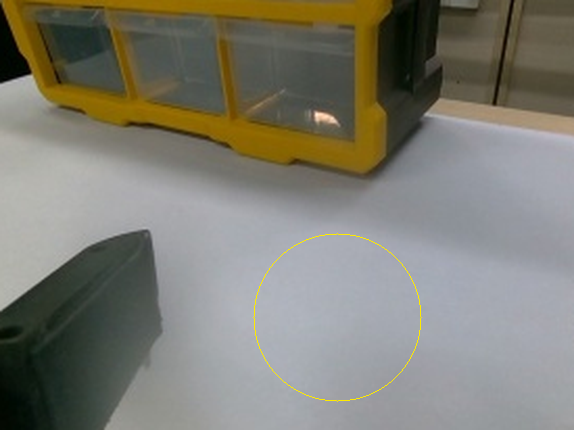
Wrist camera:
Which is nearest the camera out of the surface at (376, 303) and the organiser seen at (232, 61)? The surface at (376, 303).
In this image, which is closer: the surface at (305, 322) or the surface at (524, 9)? The surface at (305, 322).
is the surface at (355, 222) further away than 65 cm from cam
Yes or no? No.
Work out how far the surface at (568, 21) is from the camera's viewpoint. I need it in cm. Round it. 122 cm.
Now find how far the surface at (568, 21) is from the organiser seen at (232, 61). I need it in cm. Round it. 129 cm.
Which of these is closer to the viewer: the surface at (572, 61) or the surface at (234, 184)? The surface at (234, 184).
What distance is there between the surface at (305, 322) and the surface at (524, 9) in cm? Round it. 141 cm.
